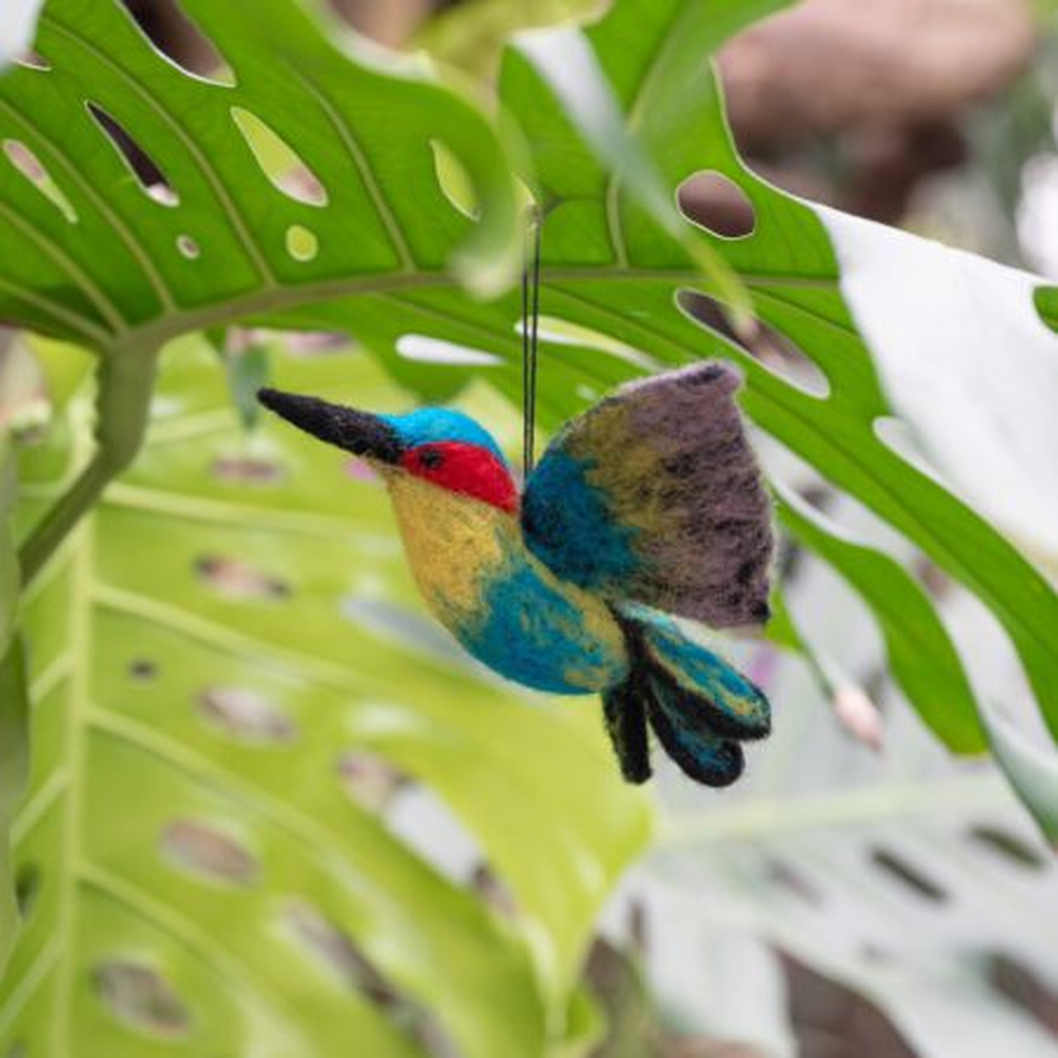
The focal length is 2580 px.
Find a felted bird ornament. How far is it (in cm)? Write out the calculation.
Pixel: (593, 551)
Endpoints: (264, 391), (767, 701)
Size in pixels = √((767 - 264)² + (701 - 391)²) = 591 px
True size ≈ 11.0 cm
Depth = focal length · true size / size in pixels = 2580 · 11.0 / 591 = 48.0 cm
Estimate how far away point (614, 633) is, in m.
0.488
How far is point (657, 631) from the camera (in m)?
0.491
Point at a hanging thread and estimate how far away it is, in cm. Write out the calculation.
Pixel: (530, 335)
Endpoints: (527, 478), (532, 208)
Size in pixels = √((532 - 527)² + (478 - 208)²) = 270 px
True size ≈ 5.8 cm
Depth = focal length · true size / size in pixels = 2580 · 5.8 / 270 = 55.4 cm
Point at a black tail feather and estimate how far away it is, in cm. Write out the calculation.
Pixel: (666, 722)
Endpoints: (617, 614), (725, 784)
Size in pixels = √((725 - 617)² + (784 - 614)²) = 201 px
True size ≈ 3.9 cm
Depth = focal length · true size / size in pixels = 2580 · 3.9 / 201 = 50.1 cm
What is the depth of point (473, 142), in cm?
42.4
